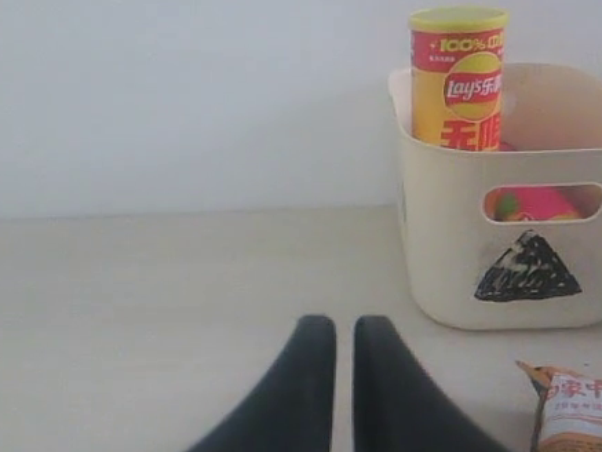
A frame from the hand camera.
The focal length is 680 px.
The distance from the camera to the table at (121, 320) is 543mm.
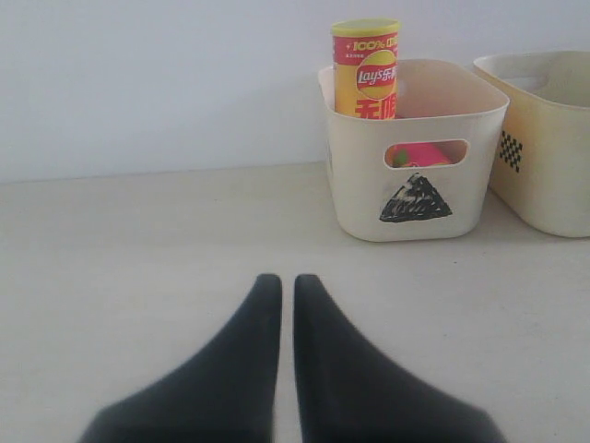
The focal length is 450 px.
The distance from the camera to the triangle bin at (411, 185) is 447mm.
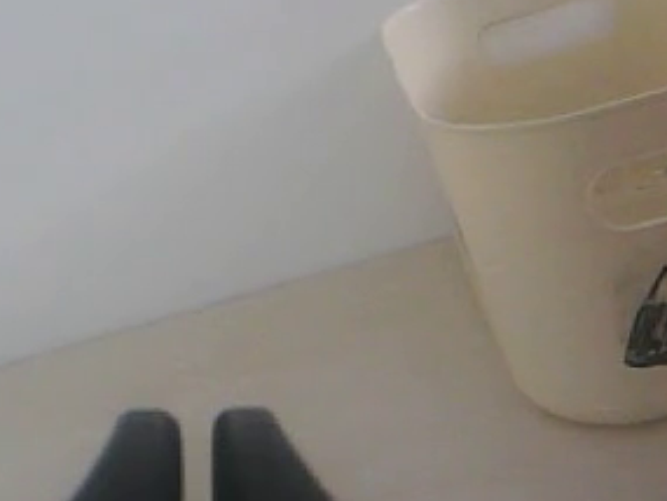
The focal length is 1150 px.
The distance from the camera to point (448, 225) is 710mm.
